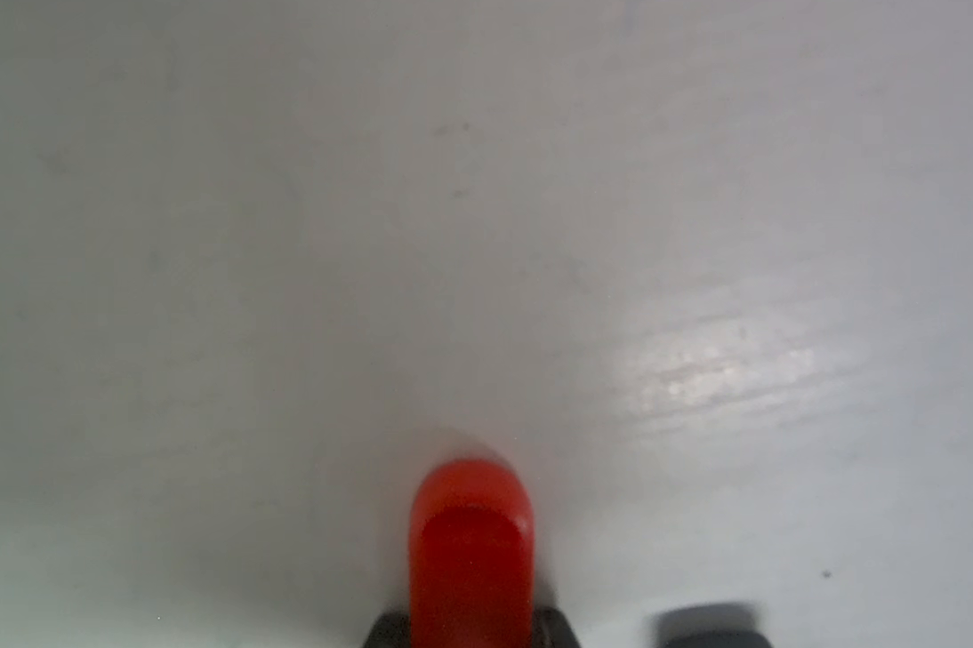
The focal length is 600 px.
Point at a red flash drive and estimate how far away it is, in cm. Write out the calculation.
Position in the image: (469, 539)
Edge pixels: (412, 636), (529, 636)
Apparent size = 529 − 412 = 117 px
Actual size ≈ 1.6 cm
Distance = focal length × actual size / apparent size = 600 × 1.6 / 117 = 8.2 cm
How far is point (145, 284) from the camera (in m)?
0.070
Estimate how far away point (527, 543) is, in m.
0.079
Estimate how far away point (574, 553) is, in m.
0.087
